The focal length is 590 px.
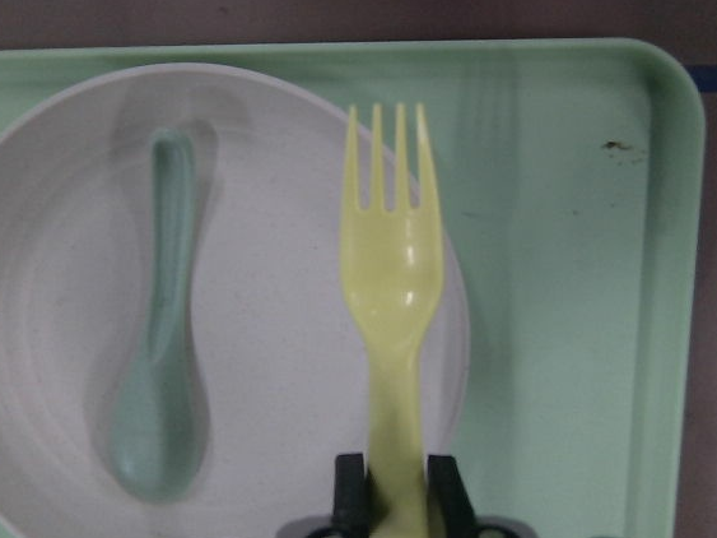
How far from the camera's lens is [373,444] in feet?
0.505

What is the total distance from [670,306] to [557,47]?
0.111 m

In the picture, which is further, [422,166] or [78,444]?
[78,444]

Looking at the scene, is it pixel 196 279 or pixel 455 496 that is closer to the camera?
pixel 455 496

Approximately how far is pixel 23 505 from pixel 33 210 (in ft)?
0.389

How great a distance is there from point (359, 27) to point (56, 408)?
19.2 centimetres

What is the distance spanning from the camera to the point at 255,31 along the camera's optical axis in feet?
0.739

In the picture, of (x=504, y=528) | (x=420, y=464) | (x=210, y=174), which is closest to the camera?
(x=504, y=528)

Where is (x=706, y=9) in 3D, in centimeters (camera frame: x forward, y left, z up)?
(22.9, -13.3, 9.9)

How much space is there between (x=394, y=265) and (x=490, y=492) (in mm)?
137

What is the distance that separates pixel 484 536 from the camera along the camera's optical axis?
0.369ft

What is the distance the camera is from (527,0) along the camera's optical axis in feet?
0.745

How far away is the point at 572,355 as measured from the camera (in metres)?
0.242

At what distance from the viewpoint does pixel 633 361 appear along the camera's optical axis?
0.243 m

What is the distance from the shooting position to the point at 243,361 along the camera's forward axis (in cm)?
23.5

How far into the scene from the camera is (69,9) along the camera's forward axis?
22.2 cm

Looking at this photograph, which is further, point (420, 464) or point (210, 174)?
point (210, 174)

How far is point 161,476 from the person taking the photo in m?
0.238

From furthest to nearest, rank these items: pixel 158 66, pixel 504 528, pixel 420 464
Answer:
pixel 158 66 → pixel 420 464 → pixel 504 528

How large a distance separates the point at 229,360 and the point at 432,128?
0.121m

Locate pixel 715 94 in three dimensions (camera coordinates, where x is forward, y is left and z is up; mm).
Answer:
(234, -139, 68)

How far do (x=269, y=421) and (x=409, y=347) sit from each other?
10.4cm

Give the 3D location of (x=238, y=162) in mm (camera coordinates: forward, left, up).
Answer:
(225, 46, 40)
